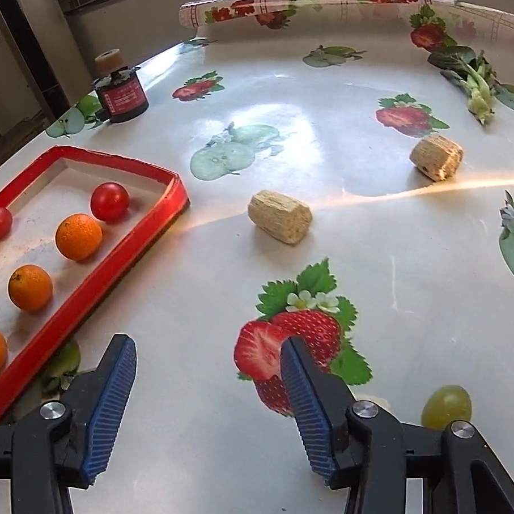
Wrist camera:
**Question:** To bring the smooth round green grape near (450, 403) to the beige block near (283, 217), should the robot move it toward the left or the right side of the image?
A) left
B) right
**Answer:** A

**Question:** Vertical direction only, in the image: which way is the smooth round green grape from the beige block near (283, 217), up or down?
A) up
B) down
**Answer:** B

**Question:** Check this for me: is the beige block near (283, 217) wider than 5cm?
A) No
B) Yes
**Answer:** A

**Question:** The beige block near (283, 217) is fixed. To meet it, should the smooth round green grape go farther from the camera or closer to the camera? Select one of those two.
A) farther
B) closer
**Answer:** A

